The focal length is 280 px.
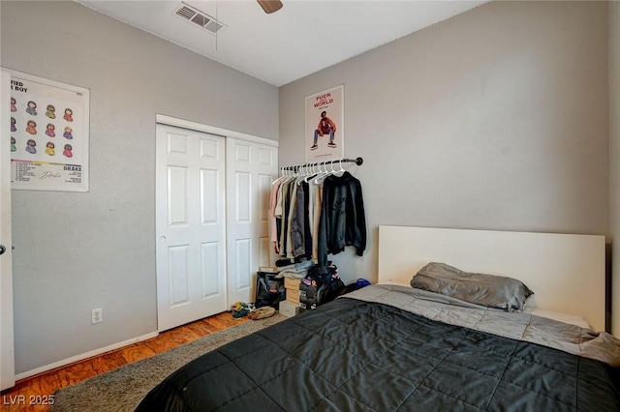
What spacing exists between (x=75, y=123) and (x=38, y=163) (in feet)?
1.29

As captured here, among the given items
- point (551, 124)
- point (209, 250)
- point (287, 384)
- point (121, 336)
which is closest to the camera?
point (287, 384)

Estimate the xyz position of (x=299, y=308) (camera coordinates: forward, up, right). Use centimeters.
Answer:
(288, -107, -11)

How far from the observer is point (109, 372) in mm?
1983

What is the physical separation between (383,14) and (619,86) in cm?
162

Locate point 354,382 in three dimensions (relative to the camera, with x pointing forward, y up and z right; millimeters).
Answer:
(997, -637, 159)

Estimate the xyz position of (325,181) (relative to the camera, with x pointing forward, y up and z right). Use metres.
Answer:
(2.85, 0.25, 0.15)

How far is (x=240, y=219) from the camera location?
10.8 ft

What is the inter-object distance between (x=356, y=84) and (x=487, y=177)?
157 centimetres

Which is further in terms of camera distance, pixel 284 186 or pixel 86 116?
pixel 284 186

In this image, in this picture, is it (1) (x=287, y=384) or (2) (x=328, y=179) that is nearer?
(1) (x=287, y=384)

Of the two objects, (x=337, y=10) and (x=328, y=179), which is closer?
(x=337, y=10)

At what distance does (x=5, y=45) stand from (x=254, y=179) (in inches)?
86.9

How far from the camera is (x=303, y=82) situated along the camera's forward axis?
11.2 ft

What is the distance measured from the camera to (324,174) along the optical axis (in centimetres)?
314

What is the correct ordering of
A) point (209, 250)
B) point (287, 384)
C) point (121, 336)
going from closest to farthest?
point (287, 384) < point (121, 336) < point (209, 250)

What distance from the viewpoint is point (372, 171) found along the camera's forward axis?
9.20 feet

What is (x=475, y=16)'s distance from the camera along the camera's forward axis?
219 cm

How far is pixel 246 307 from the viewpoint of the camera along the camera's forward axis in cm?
313

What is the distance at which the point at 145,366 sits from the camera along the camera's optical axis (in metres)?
2.07

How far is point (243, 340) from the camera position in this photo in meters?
1.28

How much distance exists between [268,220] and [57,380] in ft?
7.51

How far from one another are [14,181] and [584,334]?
348 cm
